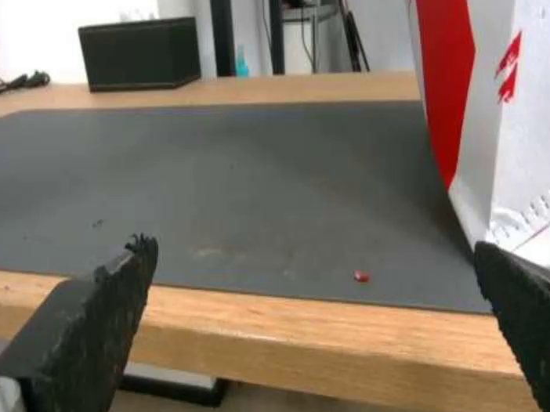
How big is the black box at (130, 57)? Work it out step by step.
Actual size ≈ 22.8 cm
Opposite edges: (85, 61), (198, 51)
Size in pixels = √((198 − 85)² + (61 − 51)²) = 113 px
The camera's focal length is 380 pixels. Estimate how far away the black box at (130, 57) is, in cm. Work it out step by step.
Distance from the camera = focal length × actual size / size in pixels = 380 × 22.8 / 113 = 76.7 cm
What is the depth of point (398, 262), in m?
0.252
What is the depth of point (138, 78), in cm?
76.7
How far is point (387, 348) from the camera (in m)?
0.206
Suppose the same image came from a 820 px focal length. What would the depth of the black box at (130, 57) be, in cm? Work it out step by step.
Distance from the camera = focal length × actual size / size in pixels = 820 × 22.8 / 113 = 165.5 cm
